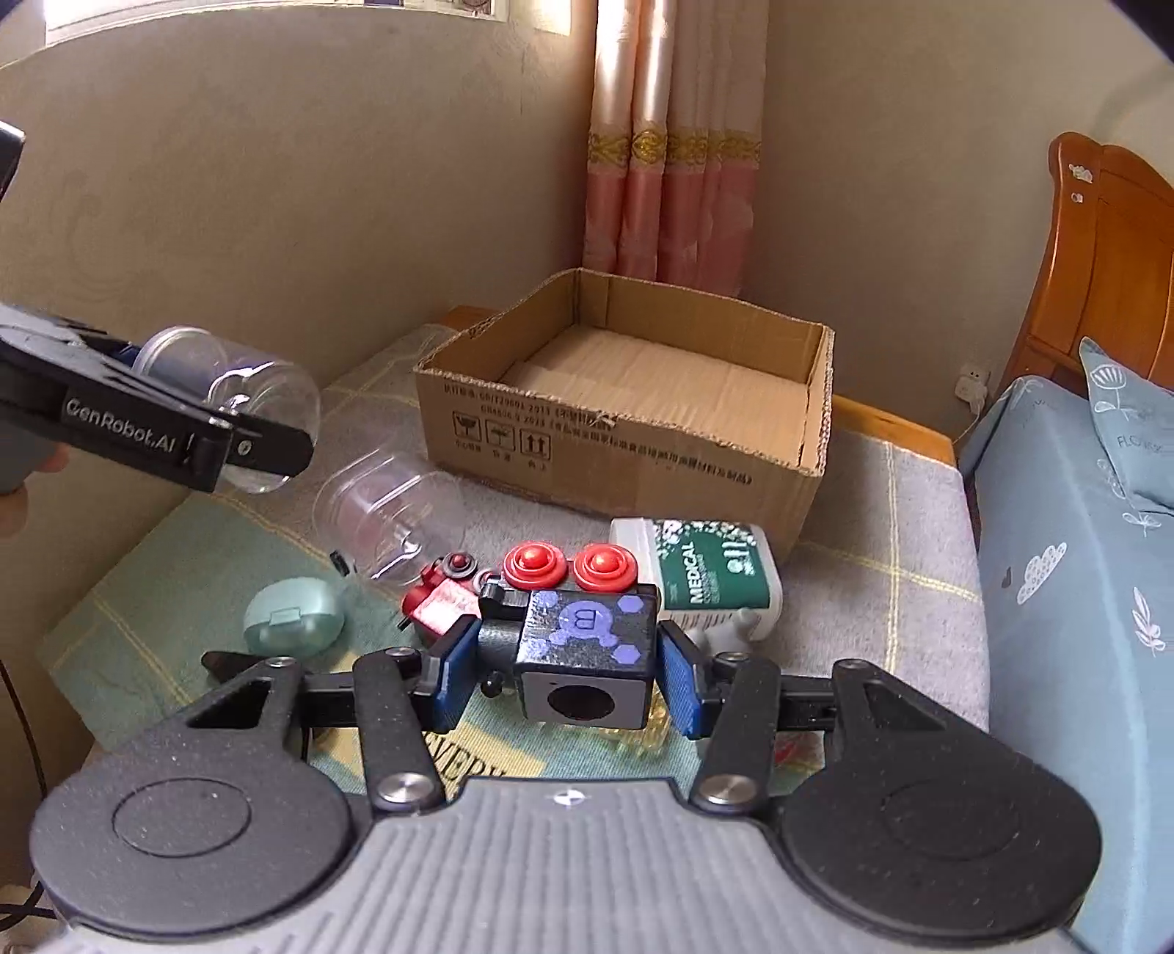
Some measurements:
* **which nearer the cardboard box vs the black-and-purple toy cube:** black-and-purple toy cube
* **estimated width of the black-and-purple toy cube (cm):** 3.1
